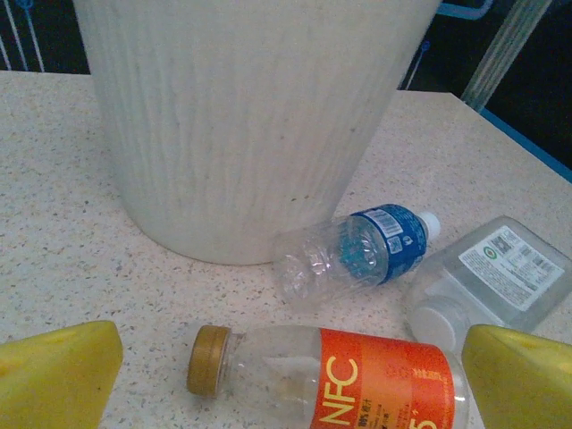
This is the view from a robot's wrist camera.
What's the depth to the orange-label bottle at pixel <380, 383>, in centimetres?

18.9cm.

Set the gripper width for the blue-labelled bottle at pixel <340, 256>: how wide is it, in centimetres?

5.9cm.

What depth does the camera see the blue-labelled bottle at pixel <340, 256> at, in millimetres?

252mm.

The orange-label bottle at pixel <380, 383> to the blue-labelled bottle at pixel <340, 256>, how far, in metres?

0.089m.

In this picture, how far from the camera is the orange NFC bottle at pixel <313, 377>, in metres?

0.192m.

